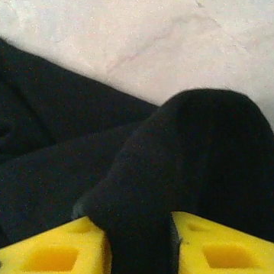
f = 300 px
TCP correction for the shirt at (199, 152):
Right: 22 millimetres, up: 11 millimetres.
